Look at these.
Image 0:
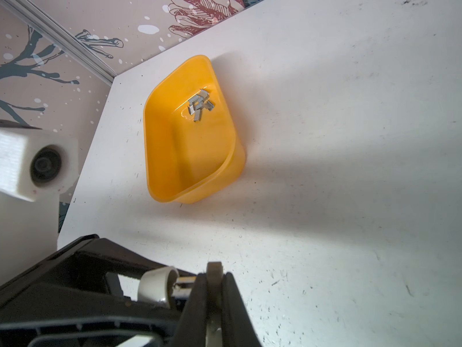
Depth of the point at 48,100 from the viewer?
~54.9cm
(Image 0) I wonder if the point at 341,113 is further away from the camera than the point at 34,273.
Yes
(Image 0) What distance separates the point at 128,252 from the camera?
~12.4cm
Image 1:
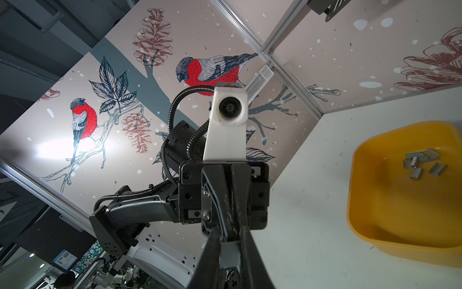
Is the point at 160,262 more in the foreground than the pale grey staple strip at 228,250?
No
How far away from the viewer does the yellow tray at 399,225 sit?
~30.2cm
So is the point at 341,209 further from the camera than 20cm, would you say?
Yes
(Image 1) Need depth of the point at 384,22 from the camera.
~43.2cm
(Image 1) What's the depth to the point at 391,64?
~48.9cm
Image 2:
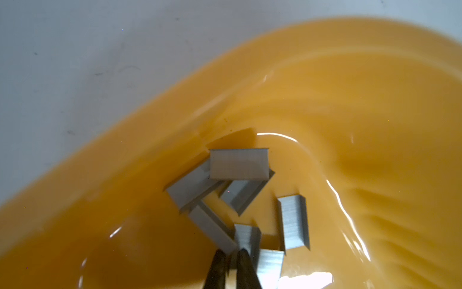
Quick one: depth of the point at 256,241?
~9.8cm
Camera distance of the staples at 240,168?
~9.0cm
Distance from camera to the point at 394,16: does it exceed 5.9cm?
Yes
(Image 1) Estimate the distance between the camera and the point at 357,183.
~36.5cm
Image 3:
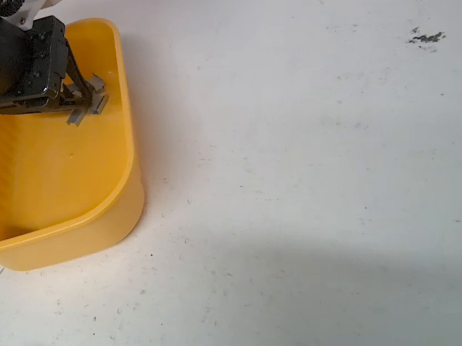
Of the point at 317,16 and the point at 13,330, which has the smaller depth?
The point at 13,330
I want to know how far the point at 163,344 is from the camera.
~25.8cm
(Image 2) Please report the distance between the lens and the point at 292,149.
~9.9cm
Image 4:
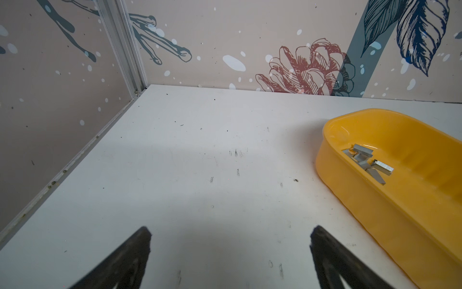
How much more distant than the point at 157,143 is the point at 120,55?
~11.9cm
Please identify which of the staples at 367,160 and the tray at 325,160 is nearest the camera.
The tray
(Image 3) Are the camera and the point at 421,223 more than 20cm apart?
Yes
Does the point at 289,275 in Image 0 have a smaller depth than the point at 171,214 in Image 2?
No
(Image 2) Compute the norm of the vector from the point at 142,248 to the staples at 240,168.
~5.8cm
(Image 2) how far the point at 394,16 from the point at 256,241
~13.0cm
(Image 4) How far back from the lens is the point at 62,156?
~29.0cm
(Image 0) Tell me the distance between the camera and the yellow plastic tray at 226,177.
~27.6cm
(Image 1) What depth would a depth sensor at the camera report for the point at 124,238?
~36.5cm
